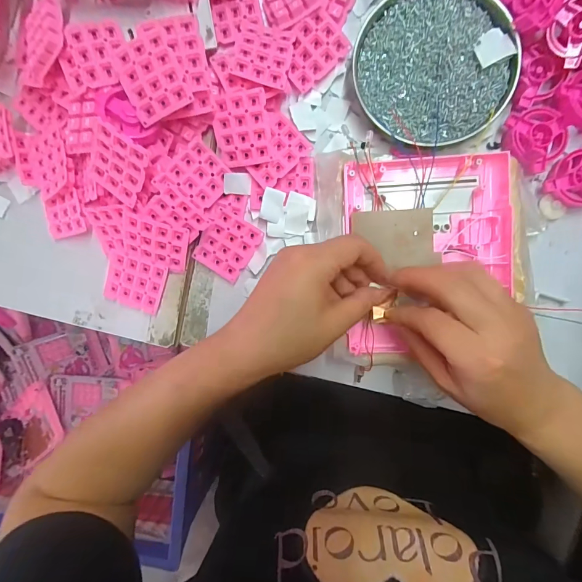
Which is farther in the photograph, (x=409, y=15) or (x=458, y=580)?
(x=409, y=15)

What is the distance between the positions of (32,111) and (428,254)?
39.9 centimetres

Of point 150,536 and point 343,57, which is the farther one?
point 150,536

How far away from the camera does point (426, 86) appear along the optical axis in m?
0.32

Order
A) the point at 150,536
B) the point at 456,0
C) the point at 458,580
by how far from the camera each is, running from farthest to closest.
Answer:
the point at 150,536, the point at 456,0, the point at 458,580

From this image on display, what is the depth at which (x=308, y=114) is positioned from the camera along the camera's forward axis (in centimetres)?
33.0

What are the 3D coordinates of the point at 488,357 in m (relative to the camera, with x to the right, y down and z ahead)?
(0.119, 0.040, 0.211)

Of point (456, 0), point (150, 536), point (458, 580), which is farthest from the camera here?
point (150, 536)

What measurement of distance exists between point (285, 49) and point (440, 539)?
39.5 centimetres

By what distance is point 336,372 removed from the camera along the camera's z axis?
351 mm

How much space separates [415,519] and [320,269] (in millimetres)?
181

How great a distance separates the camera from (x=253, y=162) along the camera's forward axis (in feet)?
1.06

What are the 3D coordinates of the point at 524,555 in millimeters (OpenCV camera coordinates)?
(171, 193, 255)

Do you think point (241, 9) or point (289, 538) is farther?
point (241, 9)

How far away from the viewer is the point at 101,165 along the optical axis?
309mm

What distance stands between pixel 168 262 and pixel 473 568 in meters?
0.32

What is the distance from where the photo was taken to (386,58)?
0.32 metres

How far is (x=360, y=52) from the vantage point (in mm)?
315

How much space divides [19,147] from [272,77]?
254 millimetres

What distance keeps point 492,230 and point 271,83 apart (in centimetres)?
23.0

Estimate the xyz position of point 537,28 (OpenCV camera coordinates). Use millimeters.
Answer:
(201, -214, 285)

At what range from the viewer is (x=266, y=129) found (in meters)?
0.31

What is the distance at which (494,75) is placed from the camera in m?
0.30
